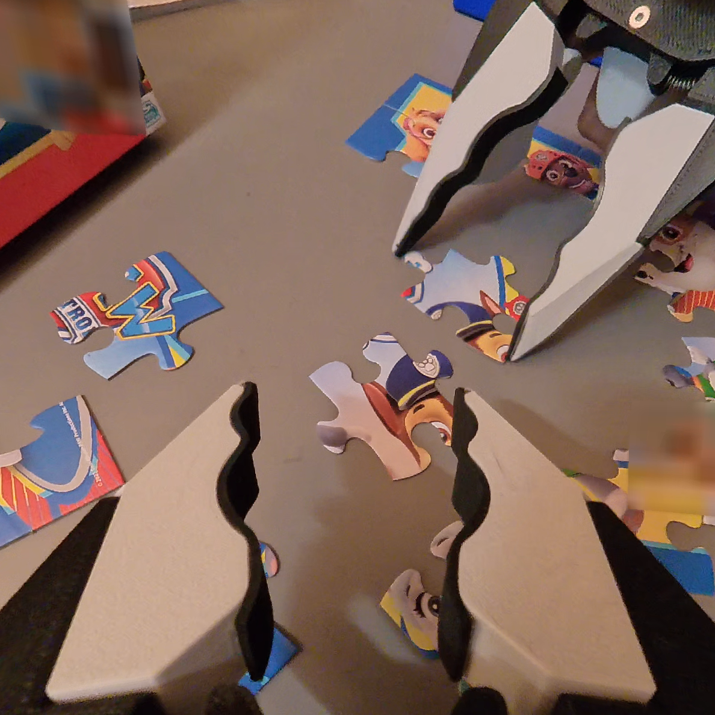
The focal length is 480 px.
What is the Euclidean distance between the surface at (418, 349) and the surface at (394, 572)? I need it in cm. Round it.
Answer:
10 cm.
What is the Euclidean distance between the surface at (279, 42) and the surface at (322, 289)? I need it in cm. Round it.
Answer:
21 cm.
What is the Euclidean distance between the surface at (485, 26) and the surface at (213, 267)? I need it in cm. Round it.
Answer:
15 cm.
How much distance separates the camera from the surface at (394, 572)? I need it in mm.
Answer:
163 mm.
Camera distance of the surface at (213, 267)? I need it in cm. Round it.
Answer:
24 cm.
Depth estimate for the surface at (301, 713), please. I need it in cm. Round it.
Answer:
13 cm.
